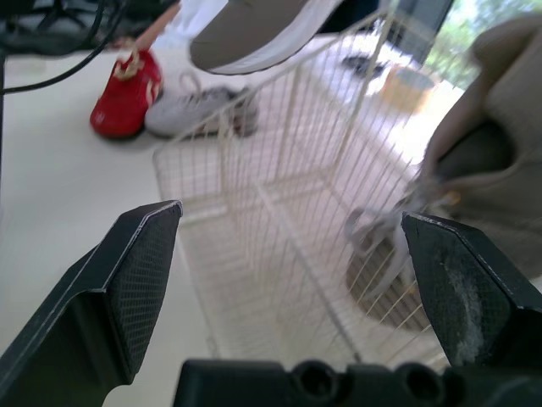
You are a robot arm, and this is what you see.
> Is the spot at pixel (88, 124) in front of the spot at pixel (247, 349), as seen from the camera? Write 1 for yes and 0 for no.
0
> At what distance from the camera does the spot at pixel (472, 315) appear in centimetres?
6.8
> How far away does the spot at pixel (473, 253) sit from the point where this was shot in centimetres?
6.9
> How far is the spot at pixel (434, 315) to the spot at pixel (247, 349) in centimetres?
23.9
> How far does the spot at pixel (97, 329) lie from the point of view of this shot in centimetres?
6.0
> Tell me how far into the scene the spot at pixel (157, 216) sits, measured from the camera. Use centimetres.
8.3
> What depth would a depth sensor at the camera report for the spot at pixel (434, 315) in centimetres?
8.1
